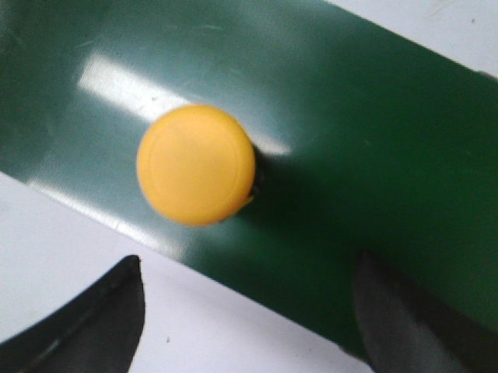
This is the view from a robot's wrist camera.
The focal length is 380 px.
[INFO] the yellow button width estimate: 35mm
